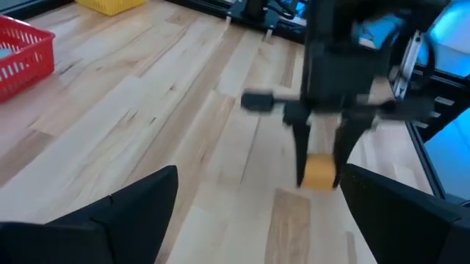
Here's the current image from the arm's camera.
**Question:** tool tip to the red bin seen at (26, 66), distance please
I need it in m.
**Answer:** My estimate: 0.350m.

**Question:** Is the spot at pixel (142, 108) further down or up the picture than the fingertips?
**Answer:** In the picture, the spot at pixel (142, 108) appears further up.

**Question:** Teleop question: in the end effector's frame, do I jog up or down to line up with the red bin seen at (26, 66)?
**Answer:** The gripper should go up.

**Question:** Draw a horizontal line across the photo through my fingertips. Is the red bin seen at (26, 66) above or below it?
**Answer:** The red bin seen at (26, 66) appears above the fingertips in the photo.

